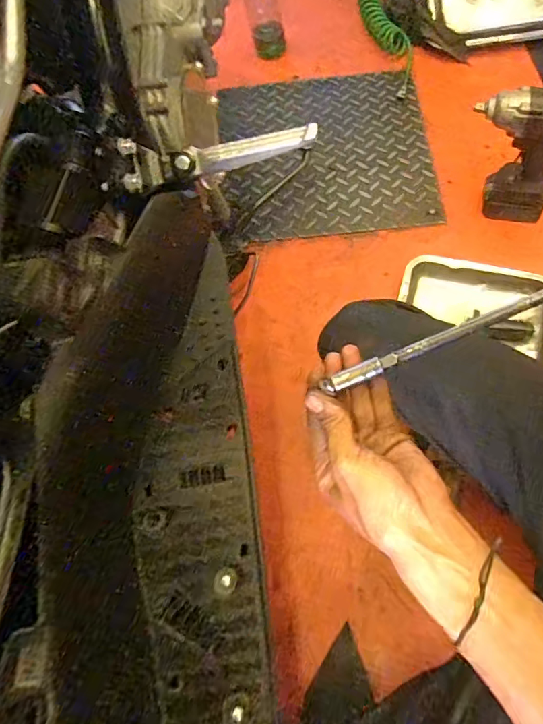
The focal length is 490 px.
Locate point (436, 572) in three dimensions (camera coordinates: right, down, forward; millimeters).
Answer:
(104, 122, 314)

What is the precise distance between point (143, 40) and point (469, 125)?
0.688 metres

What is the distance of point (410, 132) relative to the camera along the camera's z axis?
944mm

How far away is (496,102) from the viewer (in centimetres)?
62.7

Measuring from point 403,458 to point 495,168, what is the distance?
769 mm

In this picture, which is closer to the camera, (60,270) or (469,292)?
(60,270)

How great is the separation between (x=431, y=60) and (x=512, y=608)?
1161 millimetres

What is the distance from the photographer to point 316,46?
120.2 centimetres

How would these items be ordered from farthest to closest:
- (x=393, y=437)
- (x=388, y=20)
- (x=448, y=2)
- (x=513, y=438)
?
(x=388, y=20) > (x=448, y=2) > (x=513, y=438) > (x=393, y=437)

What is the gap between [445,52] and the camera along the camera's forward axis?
1005mm

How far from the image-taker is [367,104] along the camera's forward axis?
100.6 centimetres

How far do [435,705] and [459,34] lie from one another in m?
1.217

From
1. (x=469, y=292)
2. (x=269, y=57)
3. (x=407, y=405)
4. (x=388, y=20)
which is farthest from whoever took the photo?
(x=269, y=57)

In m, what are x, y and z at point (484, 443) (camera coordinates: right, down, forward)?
(0.212, 0.076, 0.474)

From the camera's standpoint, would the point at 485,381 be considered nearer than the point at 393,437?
No

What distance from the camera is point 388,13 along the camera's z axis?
3.507ft

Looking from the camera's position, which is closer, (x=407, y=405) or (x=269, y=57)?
(x=407, y=405)

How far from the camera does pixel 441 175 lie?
2.937ft

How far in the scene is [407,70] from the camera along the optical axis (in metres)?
1.022

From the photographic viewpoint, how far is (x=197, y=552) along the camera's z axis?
52.6 centimetres

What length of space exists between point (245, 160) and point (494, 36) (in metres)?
1.008

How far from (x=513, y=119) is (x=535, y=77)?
1.731ft

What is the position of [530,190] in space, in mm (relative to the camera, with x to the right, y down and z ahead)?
(459, -301, 750)
